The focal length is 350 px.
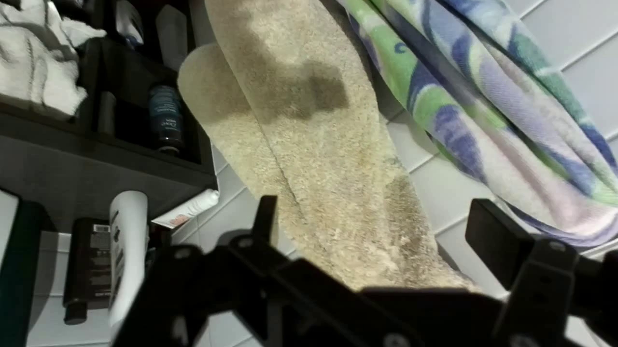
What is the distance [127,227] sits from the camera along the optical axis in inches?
20.27

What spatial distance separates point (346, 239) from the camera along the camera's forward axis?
0.923 ft

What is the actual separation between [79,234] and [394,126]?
50.3 centimetres

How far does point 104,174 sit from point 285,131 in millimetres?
333

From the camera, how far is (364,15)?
0.34 m

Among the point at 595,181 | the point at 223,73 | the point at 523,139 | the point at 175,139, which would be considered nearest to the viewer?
the point at 595,181

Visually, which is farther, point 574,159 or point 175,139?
point 175,139

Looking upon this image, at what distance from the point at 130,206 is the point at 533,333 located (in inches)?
21.99

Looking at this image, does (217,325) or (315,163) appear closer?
(315,163)

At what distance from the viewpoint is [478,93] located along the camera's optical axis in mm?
253

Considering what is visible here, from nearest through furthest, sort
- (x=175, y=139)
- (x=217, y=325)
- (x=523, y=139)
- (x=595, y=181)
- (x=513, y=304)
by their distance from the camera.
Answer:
(x=513, y=304), (x=595, y=181), (x=523, y=139), (x=217, y=325), (x=175, y=139)

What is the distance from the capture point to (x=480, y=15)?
0.26 meters

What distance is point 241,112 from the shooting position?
0.39 metres

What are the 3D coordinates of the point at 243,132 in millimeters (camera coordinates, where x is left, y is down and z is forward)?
(71, -44, 377)

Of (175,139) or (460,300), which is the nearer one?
(460,300)

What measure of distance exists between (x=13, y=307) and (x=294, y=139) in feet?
1.37

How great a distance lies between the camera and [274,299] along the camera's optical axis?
93mm

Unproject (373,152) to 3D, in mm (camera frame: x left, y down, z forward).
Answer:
(-59, -20, 327)

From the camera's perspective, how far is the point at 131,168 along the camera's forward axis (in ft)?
1.70

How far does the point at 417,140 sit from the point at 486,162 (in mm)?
149

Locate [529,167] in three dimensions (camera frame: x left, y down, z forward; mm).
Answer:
(-140, -4, 225)

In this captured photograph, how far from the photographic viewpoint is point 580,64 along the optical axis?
306mm
